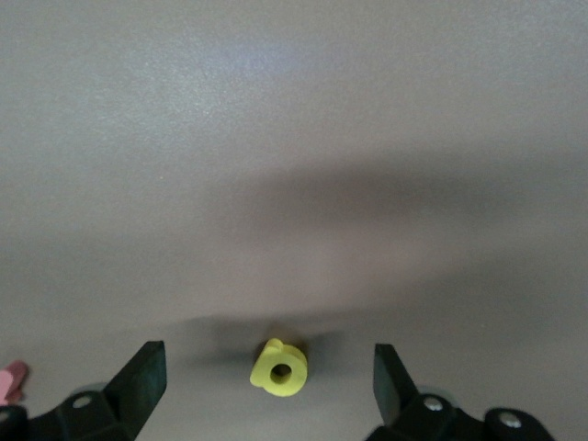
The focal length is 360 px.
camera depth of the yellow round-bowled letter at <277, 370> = 17.9 centimeters
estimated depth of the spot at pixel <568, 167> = 15.3 centimeters
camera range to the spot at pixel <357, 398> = 18.1 centimeters
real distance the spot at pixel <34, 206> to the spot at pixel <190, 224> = 7.6 centimeters
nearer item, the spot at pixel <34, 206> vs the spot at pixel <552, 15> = the spot at pixel <552, 15>
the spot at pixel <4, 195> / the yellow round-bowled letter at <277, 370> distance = 15.8 centimeters
